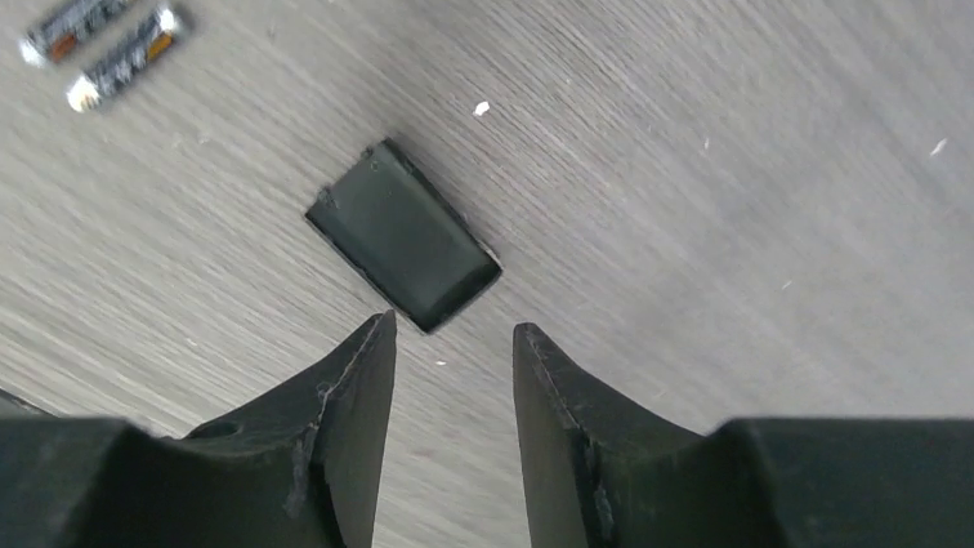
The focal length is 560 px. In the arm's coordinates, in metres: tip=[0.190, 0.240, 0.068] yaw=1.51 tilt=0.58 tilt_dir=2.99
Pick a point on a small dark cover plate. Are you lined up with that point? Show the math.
Small dark cover plate: pixel (403, 234)
Where the gripper would land: (445, 265)
Error right in the picture ≈ -0.015 m
Error up in the picture ≈ 0.012 m
Picture right, in the arm's axes = (cos(yaw), sin(yaw)) = (cos(1.51), sin(1.51)) = (0.061, 0.998)
Picture up, in the arm's axes = (-sin(yaw), cos(yaw)) = (-0.998, 0.061)
Move = error right * picture right + error up * picture up = -0.015 * (0.061, 0.998) + 0.012 * (-0.998, 0.061) = (-0.013, -0.014) m
New position = tip + move = (0.190, 0.240) + (-0.013, -0.014) = (0.177, 0.226) m
Length of the move = sqrt((-0.013)^2 + (-0.014)^2) = 0.019 m
Lined up (within 0.02 m)? 0.019 < 0.02, so yes
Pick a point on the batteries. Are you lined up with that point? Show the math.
Batteries: pixel (123, 59)
Where the gripper would land: (445, 265)
Error right in the picture ≈ -0.099 m
Error up in the picture ≈ 0.070 m
Picture right, in the arm's axes = (cos(yaw), sin(yaw)) = (cos(1.51), sin(1.51)) = (0.061, 0.998)
Picture up, in the arm's axes = (-sin(yaw), cos(yaw)) = (-0.998, 0.061)
Move = error right * picture right + error up * picture up = -0.099 * (0.061, 0.998) + 0.070 * (-0.998, 0.061) = (-0.076, -0.095) m
New position = tip + move = (0.190, 0.240) + (-0.076, -0.095) = (0.114, 0.145) m
Length of the move = sqrt((-0.076)^2 + (-0.095)^2) = 0.122 m
Lined up (within 0.02 m)? 0.122 >= 0.02, so no
